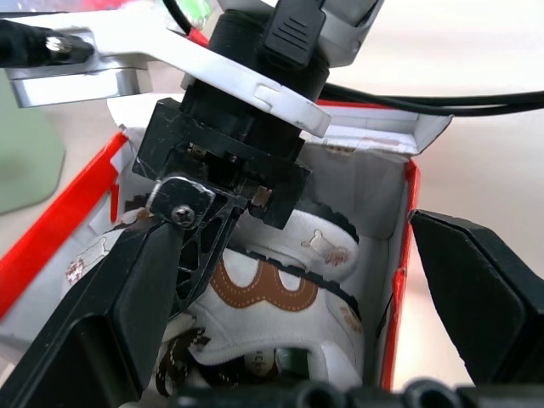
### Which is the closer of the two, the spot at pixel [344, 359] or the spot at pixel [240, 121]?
the spot at pixel [240, 121]

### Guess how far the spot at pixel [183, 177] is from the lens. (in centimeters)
9.9 cm

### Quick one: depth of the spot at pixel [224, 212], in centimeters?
12.4 cm

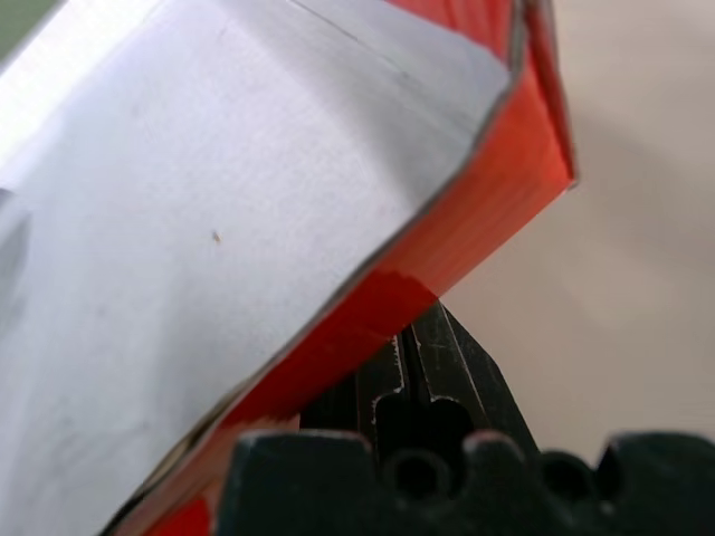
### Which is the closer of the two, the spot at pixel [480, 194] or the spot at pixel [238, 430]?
the spot at pixel [238, 430]

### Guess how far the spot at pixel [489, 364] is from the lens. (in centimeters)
7.5 cm

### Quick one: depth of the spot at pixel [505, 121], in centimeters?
10.0 cm

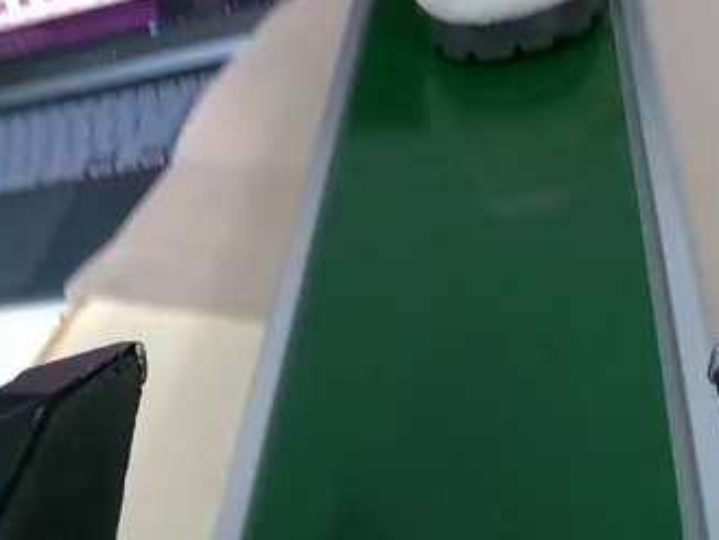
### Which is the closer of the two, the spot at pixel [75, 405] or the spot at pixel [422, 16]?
the spot at pixel [75, 405]

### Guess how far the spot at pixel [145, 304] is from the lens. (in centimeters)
31.5 cm

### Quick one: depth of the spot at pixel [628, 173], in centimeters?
20.0 cm

